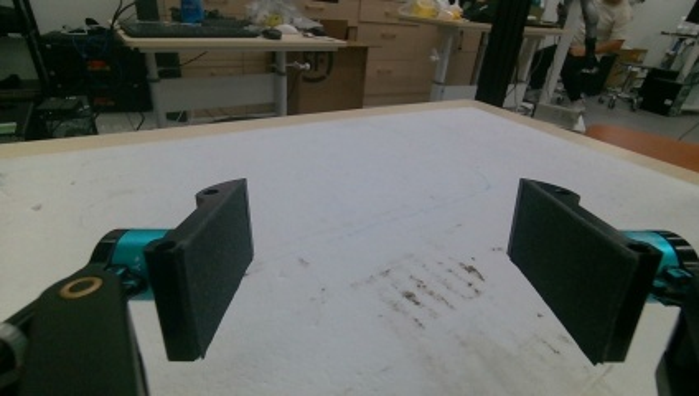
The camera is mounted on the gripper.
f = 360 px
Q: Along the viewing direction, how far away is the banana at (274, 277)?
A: not in this picture
Q: Range to the chair at (625, 58)?
A: 4.26 m
